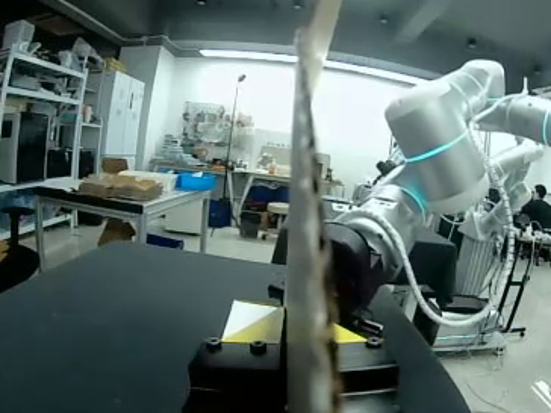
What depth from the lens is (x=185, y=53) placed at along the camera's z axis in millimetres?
4622

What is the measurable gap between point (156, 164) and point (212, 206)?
1191 millimetres

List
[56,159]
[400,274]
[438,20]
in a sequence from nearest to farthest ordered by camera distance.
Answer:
[400,274], [56,159], [438,20]

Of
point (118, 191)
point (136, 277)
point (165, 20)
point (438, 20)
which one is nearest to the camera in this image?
point (136, 277)

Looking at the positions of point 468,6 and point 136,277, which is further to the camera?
point 468,6

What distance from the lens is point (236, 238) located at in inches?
148.25

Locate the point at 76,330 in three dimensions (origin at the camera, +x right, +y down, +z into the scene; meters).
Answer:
(-0.283, 0.176, 0.362)

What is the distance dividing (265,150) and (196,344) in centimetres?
447.4

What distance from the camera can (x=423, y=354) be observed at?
40.2cm

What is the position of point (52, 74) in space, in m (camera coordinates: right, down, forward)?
(-2.329, -1.332, 2.482)

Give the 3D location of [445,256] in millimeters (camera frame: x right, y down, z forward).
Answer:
(685, 206, 1146)

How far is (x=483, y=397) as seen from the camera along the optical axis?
1163mm

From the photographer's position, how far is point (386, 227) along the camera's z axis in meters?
0.372

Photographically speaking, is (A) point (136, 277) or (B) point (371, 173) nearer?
(A) point (136, 277)

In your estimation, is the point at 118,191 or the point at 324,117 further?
the point at 324,117

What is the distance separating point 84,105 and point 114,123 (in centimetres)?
47.6

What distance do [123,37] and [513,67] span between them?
20.273 ft

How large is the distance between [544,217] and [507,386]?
3.391 metres

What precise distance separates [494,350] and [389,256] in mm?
1981

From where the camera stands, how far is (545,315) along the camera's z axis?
1.961 meters

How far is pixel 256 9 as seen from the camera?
4062 mm

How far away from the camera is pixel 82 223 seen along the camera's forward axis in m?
3.295

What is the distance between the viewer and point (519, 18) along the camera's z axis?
2545mm
